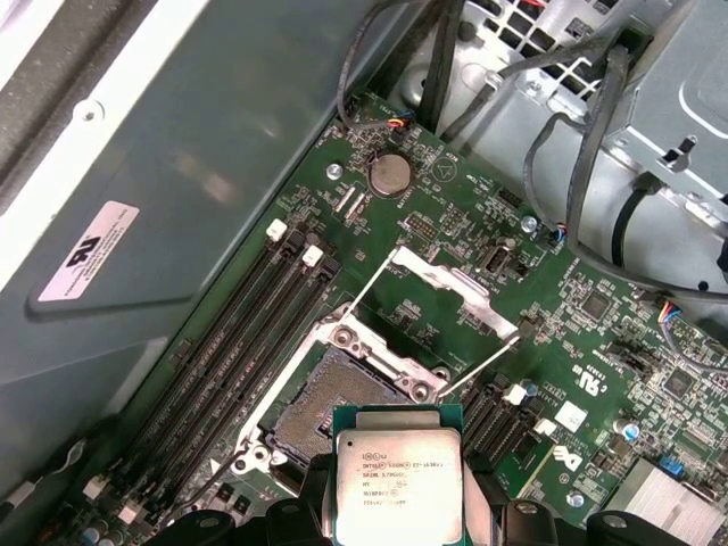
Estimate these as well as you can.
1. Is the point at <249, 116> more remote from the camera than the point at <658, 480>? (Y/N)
N
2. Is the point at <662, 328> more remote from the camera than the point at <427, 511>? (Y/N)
Y
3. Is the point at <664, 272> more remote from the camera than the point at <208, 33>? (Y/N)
Y
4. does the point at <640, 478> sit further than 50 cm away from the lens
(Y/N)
N
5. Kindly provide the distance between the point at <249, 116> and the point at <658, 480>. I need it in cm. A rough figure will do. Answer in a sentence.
Going straight from the point at <249, 116> to the point at <658, 480> covers 25 cm.
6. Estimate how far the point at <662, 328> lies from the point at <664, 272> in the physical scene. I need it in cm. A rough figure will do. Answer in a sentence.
The point at <664, 272> and the point at <662, 328> are 5 cm apart.
